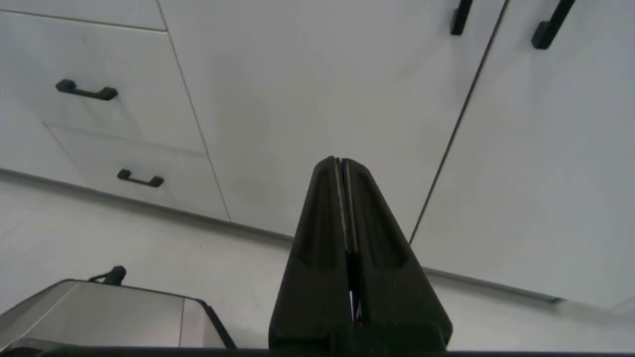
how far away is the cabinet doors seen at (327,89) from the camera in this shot 427 millimetres
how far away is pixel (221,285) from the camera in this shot 738 millimetres
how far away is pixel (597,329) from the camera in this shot 692 millimetres
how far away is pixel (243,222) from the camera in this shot 723 millimetres
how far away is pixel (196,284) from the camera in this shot 740 millimetres
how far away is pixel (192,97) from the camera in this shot 493 millimetres
